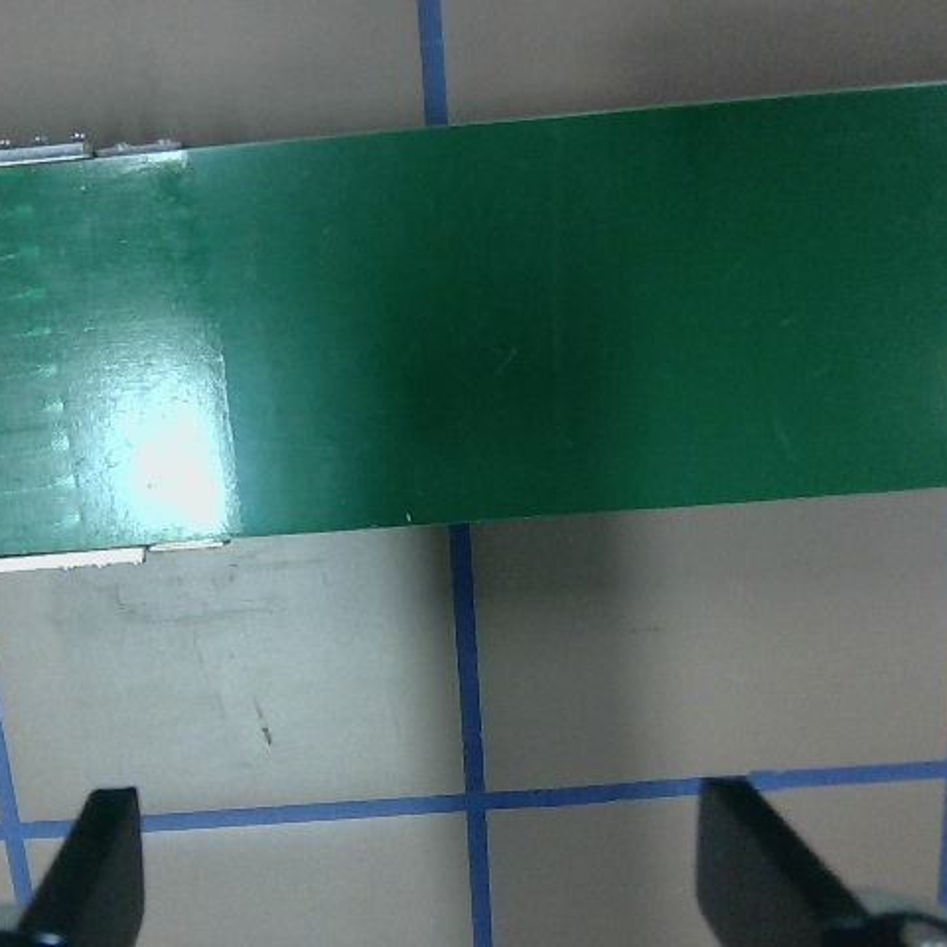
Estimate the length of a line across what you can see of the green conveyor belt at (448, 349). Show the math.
Actual size ≈ 15.0 cm
Edges: (430, 130), (462, 520)
Size in pixels = √((462 − 430)² + (520 − 130)²) = 391 px
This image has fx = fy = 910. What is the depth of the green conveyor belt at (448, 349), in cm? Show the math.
Depth = focal length × actual size ÷ size in pixels = 910 × 15.0 ÷ 391 = 34.9 cm
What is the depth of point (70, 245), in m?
0.350
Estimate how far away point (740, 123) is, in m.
0.339
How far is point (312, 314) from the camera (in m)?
0.355
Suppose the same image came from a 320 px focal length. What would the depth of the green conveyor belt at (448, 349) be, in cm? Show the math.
Depth = focal length × actual size ÷ size in pixels = 320 × 15.0 ÷ 391 = 12.3 cm
